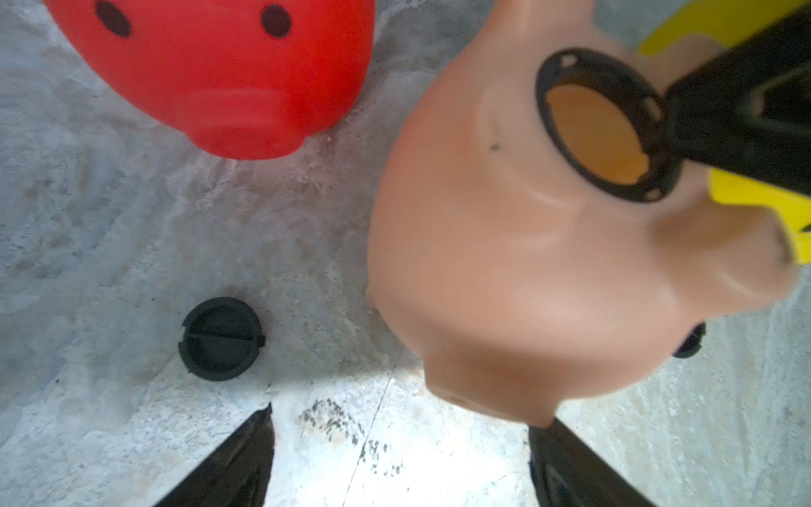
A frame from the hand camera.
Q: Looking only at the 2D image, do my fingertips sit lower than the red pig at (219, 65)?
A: yes
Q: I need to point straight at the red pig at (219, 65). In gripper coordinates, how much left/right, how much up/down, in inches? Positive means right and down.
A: -1.9, -3.8
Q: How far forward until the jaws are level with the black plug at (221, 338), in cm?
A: 4.0
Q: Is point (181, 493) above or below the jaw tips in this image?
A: below
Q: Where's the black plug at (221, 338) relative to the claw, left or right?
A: left
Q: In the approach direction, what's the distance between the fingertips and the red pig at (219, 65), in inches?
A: 1.1
